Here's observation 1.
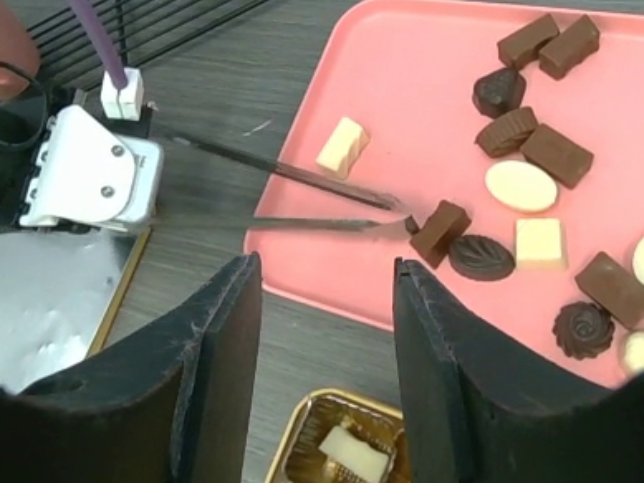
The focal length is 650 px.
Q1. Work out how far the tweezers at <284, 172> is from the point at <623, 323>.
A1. 21.4 cm

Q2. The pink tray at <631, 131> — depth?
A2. 35.5 cm

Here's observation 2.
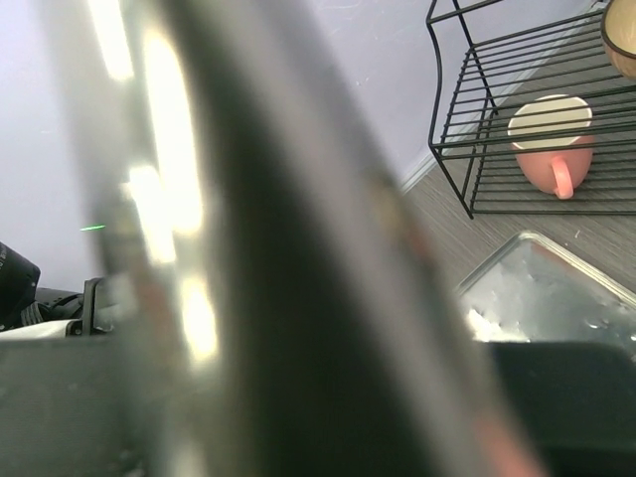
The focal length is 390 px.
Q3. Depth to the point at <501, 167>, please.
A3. 56.4 cm

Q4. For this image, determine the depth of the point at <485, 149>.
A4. 55.7 cm

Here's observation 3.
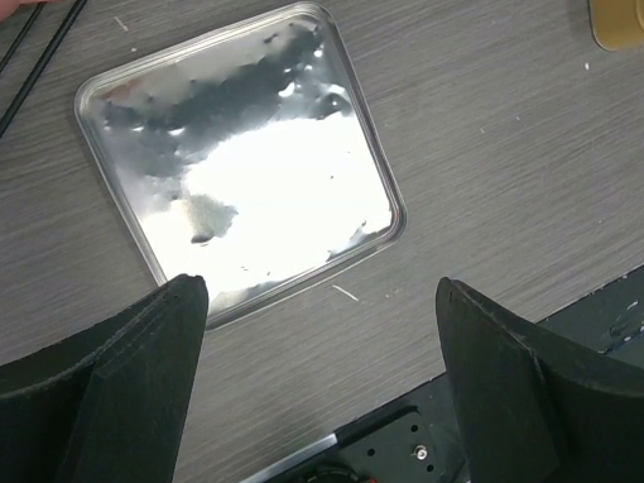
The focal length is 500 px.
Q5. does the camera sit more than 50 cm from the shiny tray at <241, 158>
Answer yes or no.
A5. No

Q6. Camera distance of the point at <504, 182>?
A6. 40.4 cm

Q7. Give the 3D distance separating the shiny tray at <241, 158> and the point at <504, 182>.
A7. 21.4 cm

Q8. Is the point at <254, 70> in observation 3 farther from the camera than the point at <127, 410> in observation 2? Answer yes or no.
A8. Yes

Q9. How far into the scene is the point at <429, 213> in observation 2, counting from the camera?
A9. 60.9 cm

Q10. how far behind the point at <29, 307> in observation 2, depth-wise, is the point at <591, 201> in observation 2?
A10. 26.2 cm

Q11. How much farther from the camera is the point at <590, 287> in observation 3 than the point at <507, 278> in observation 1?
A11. 8.7 cm

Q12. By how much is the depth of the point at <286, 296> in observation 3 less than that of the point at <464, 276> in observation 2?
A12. 15.5 cm

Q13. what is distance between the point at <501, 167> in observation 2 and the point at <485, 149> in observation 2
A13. 3.6 cm

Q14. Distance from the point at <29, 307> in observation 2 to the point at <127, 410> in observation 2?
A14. 23.2 cm

